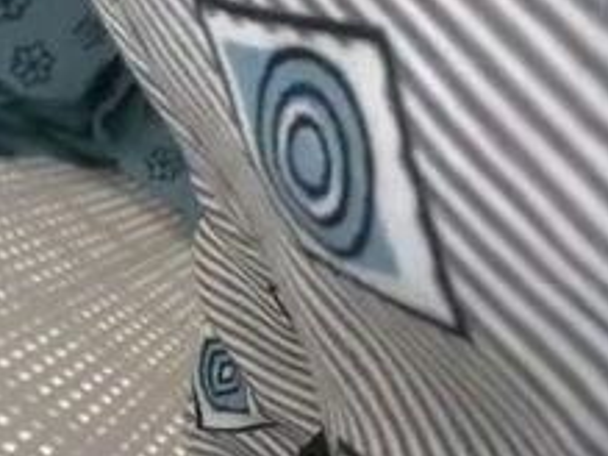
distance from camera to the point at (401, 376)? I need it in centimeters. Roughly 6.7 cm from the viewpoint.
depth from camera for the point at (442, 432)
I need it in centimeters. 6.4 cm.
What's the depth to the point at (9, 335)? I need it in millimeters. The point at (9, 335) sits about 280 mm away.
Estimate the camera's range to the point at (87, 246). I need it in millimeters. Estimated at 273 mm.
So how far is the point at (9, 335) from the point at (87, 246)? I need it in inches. Best guess: 1.4 in.
